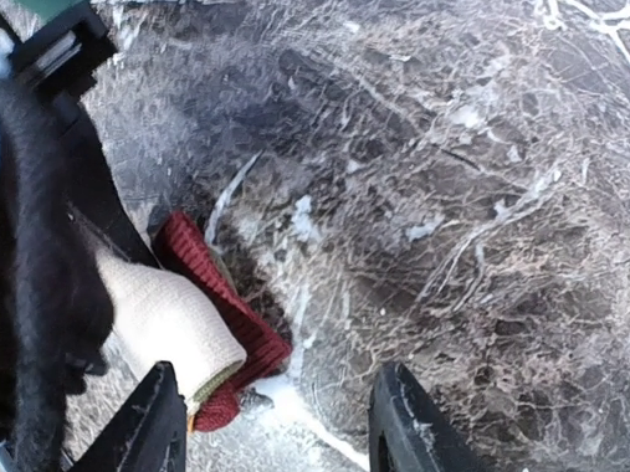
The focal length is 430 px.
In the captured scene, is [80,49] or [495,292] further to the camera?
[495,292]

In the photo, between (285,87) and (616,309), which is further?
(285,87)

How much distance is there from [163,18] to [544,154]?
0.213 meters

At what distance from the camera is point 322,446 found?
0.150 metres

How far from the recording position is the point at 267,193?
0.176 meters

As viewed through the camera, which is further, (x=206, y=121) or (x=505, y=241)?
(x=206, y=121)

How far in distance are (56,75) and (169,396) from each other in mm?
86

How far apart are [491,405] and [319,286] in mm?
80

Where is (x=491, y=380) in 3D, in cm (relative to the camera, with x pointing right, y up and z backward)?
(6.5, -5.2, -14.0)

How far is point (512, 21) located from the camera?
16.4 cm

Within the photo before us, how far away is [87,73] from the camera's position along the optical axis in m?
0.099

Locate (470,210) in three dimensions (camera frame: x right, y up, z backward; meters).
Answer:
(0.059, 0.010, -0.155)

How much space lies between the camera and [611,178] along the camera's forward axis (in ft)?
0.465

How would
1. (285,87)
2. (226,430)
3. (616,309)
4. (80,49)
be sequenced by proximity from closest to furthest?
(80,49), (616,309), (226,430), (285,87)

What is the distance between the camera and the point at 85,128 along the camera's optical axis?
0.106 metres

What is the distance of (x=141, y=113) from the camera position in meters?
0.204

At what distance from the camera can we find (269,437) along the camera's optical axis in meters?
0.156

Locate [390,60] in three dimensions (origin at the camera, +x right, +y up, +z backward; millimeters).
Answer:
(34, 77, -175)

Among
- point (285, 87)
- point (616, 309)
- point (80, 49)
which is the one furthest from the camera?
point (285, 87)

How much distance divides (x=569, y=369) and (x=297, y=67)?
17.0 centimetres

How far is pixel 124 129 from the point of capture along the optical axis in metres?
0.205

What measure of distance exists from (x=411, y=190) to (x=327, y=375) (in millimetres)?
78

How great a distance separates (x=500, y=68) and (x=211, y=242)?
0.145 meters
